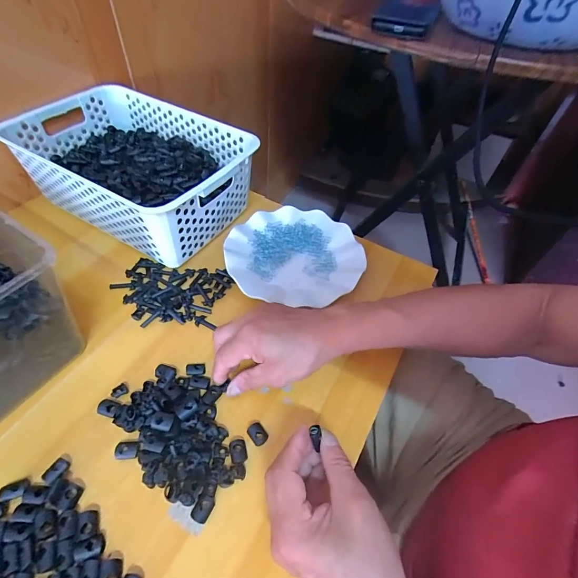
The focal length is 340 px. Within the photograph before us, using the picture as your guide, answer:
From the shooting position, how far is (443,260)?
134.4 centimetres

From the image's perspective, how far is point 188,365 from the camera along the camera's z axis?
38.0 cm

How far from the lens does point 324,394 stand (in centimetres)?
37.3

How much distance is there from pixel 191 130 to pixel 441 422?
21.22 inches

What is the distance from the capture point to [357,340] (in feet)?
1.097

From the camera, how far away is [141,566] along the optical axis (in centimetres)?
27.4

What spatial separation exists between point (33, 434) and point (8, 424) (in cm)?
3.4

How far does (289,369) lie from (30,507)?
0.802 ft

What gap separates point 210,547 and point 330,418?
15.3 cm

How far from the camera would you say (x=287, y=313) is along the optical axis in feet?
1.149

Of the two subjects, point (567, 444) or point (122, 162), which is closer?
point (567, 444)

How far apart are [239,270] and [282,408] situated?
18.4cm

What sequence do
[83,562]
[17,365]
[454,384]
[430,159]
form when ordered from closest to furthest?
[83,562]
[17,365]
[454,384]
[430,159]

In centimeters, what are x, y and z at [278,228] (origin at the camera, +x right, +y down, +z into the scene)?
(-1.6, -8.9, 50.7)

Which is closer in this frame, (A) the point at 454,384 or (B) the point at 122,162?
(A) the point at 454,384

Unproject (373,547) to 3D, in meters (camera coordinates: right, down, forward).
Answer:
(0.056, 0.172, 0.230)

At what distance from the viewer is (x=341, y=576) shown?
0.221m

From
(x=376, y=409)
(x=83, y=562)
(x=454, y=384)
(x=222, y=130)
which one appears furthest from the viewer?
(x=222, y=130)

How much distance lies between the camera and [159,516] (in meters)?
0.296

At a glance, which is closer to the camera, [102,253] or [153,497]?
[153,497]

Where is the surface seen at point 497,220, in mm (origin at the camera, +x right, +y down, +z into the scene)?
(817, -270, 1352)

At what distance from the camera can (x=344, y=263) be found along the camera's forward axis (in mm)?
473

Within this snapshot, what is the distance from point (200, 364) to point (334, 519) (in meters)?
0.208
